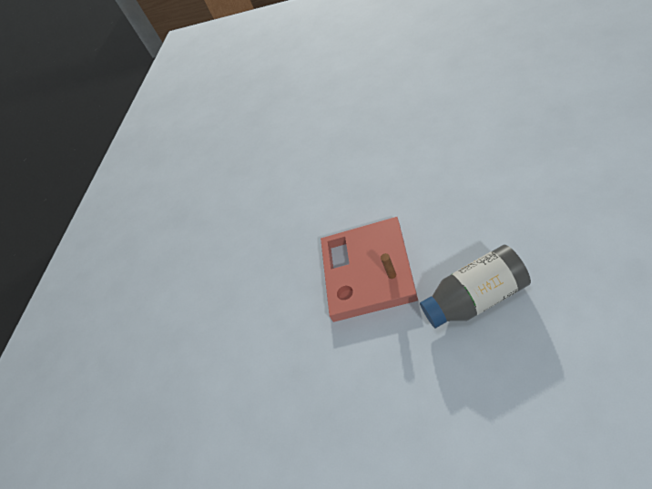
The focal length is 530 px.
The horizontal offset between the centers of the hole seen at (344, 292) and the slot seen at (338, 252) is 6 centimeters.
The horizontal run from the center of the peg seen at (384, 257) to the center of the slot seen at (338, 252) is 8 centimeters.
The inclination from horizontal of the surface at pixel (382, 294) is 0 degrees.
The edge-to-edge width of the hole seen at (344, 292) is 2 centimeters.
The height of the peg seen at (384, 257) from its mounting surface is 4 centimeters.
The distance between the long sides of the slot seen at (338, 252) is 2 centimeters.
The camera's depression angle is 48 degrees.
